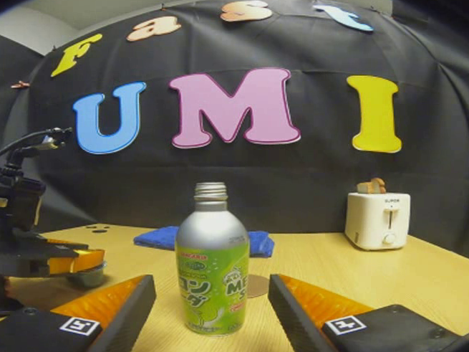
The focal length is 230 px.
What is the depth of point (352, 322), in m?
0.071
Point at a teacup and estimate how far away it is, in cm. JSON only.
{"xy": [85, 278], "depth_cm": 28.5}
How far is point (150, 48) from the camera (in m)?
0.604
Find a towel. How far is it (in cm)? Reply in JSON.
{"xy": [160, 238], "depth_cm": 59.6}
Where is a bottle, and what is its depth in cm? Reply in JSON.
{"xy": [212, 269], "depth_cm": 18.1}
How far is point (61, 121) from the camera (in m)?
0.653
